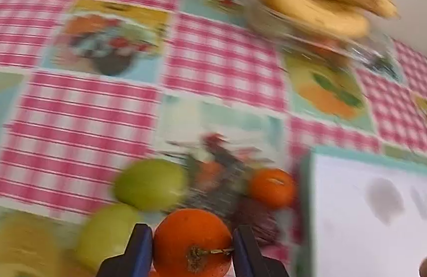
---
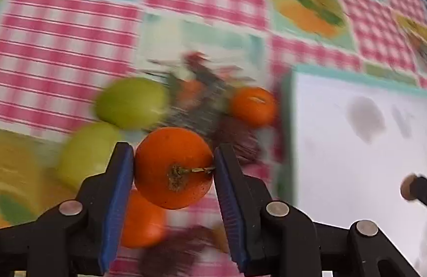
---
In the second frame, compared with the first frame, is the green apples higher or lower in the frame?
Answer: Higher
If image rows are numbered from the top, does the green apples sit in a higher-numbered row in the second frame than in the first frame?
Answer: No
